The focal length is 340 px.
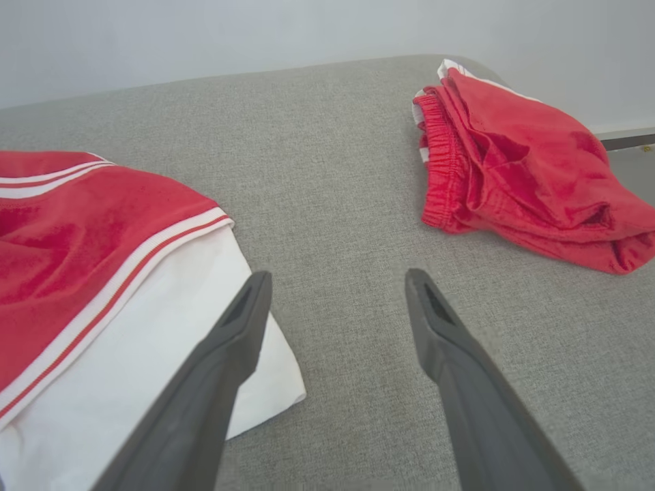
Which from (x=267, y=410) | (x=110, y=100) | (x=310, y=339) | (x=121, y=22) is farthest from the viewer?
(x=121, y=22)

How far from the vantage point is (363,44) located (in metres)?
0.513

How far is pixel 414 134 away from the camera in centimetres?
28.6

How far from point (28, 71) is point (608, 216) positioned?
67.3 centimetres

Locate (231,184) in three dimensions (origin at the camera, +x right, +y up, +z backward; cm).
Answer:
(-6.9, 4.4, -25.0)

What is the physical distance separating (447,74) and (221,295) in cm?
23.3

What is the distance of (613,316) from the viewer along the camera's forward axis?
0.610 ft

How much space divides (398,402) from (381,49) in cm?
52.9

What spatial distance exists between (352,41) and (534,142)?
0.371 m

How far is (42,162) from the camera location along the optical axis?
22.4 cm

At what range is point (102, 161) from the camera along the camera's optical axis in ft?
0.758

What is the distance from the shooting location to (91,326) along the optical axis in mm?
178

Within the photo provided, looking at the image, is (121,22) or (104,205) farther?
(121,22)

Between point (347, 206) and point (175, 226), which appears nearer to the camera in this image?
point (175, 226)

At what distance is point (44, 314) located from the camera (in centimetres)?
17.5

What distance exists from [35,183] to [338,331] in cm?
20.9

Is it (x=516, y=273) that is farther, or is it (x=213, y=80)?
(x=213, y=80)

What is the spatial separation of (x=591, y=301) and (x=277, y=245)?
0.665ft

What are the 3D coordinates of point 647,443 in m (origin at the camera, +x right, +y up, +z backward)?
(0.167, -0.103, -0.146)

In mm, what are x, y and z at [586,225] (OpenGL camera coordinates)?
(164, 13, -197)

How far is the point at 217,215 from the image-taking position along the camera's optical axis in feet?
0.711

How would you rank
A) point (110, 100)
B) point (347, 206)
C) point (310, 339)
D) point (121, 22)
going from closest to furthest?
point (310, 339) < point (347, 206) < point (110, 100) < point (121, 22)

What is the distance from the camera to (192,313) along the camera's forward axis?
185 millimetres
